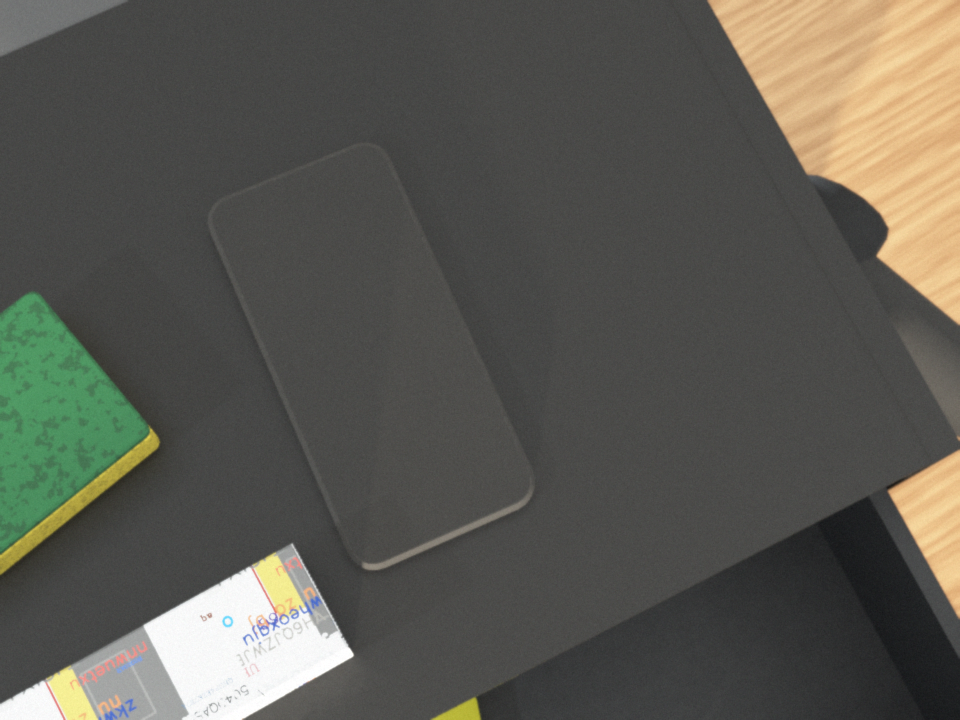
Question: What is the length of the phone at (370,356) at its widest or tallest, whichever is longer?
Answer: 157 millimetres

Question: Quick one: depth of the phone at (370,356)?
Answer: 645 millimetres

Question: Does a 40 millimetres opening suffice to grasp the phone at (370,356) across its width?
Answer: no

